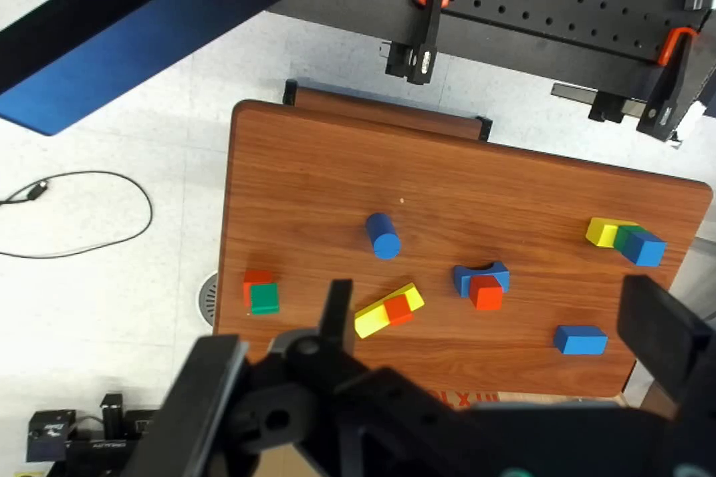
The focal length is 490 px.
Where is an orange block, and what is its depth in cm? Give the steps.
Location: (484, 291)
Opposite edges: (469, 292), (503, 292)
Apparent size = 503 - 469 = 34 px
Actual size ~ 3.8 cm
Depth = focal length * actual size / apparent size = 490 * 3.8 / 34 = 54.8 cm
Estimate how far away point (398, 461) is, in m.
0.081
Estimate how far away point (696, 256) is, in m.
1.617
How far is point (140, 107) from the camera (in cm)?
113.6
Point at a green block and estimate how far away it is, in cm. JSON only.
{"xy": [264, 291], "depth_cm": 54.1}
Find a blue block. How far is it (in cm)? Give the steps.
Location: (579, 339)
Opposite edges: (553, 340), (606, 340)
Apparent size = 606 - 553 = 53 px
Actual size ~ 6.8 cm
Depth = focal length * actual size / apparent size = 490 * 6.8 / 53 = 62.9 cm
